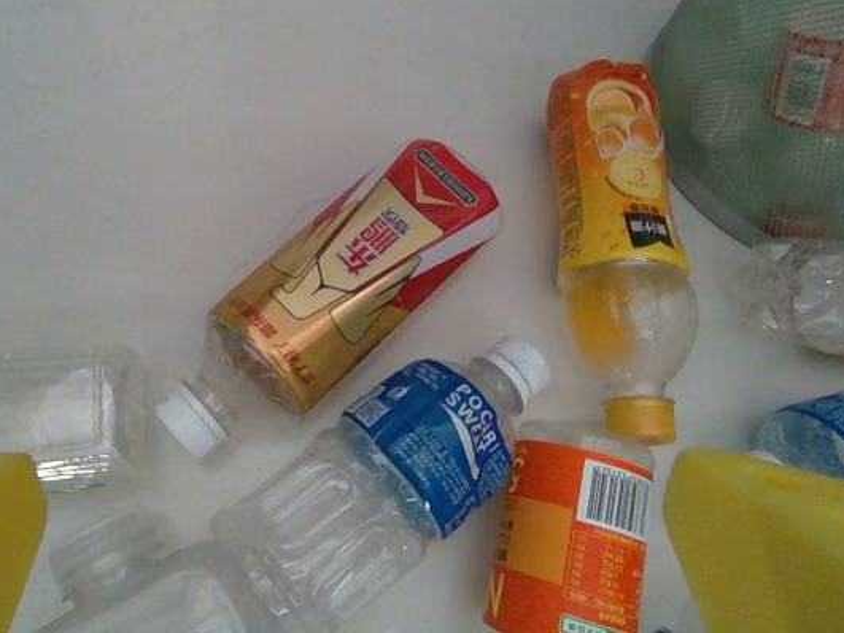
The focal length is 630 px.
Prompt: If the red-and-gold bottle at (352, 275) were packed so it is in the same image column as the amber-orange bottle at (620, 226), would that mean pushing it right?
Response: Yes

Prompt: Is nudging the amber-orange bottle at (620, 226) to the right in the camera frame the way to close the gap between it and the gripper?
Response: No

